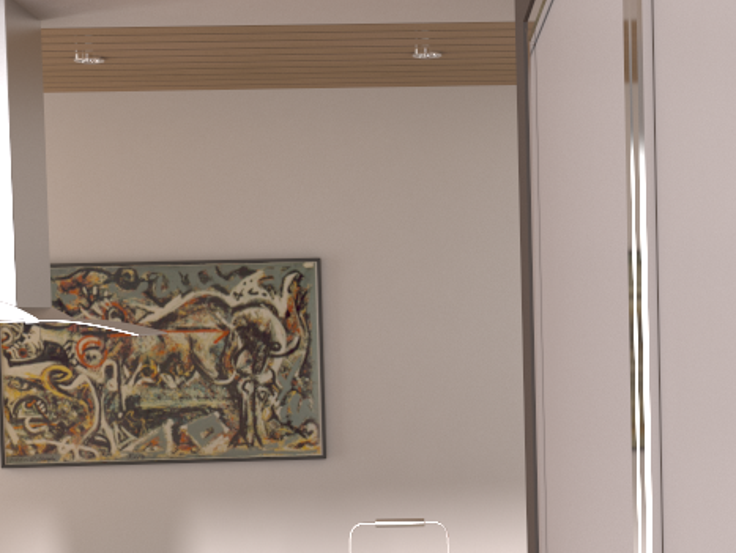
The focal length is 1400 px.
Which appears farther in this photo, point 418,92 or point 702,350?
point 418,92

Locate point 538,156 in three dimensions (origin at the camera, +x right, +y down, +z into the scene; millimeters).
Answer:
(144, -101, 1182)

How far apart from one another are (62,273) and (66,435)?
64cm

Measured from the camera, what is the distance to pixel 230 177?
564cm

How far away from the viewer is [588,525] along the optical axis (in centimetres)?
86

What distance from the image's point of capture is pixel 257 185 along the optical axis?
5632 millimetres

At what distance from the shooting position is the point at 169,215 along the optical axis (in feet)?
18.5

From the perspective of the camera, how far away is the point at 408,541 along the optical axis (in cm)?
557

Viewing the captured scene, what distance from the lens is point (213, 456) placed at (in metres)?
5.60

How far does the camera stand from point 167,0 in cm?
285

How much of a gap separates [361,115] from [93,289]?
4.13 ft

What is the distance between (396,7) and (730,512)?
2.55 m

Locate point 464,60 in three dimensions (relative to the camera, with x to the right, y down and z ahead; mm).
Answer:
(347, -770, 5051)

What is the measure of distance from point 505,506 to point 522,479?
0.42ft

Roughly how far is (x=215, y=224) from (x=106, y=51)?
3.33 ft

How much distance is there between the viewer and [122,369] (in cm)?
562

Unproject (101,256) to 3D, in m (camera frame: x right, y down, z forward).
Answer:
(-1.04, -0.08, 5.65)

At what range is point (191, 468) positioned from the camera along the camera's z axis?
562 centimetres

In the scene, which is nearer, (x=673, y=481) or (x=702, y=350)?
(x=702, y=350)

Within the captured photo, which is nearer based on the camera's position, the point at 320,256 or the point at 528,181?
the point at 528,181

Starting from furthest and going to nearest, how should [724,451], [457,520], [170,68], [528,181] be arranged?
[457,520] > [170,68] > [528,181] > [724,451]

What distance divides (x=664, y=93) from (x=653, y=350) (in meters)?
0.11

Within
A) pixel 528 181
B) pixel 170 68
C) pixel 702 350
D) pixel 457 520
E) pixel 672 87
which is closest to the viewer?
pixel 702 350
